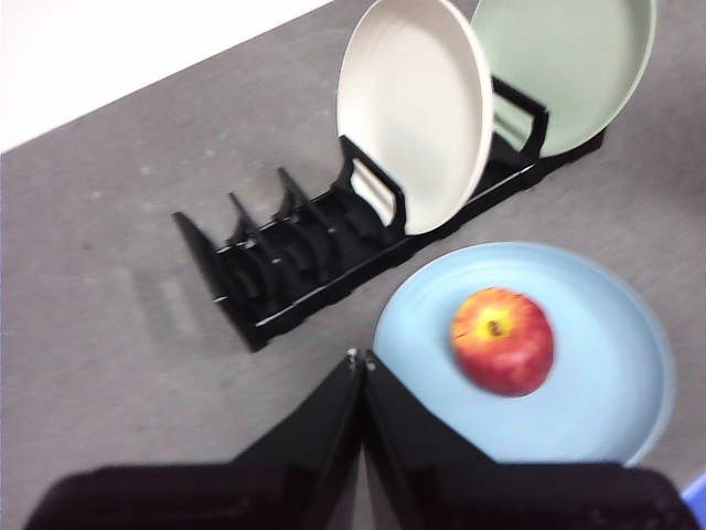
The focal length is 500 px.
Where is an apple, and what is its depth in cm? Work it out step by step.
Pixel: (501, 331)
Edge pixels: (453, 324), (553, 358)
Size in pixels = sqrt((553 - 453)^2 + (358 - 324)^2) = 106 px
Actual size: about 7.4 cm
Distance from the camera = focal length * actual size / size in pixels = 500 * 7.4 / 106 = 34.9 cm
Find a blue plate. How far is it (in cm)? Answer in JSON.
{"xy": [601, 407], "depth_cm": 34.7}
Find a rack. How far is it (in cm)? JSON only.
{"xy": [278, 271], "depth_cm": 45.9}
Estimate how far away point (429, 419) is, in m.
0.093
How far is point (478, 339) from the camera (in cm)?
36.2
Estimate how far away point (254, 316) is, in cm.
42.1
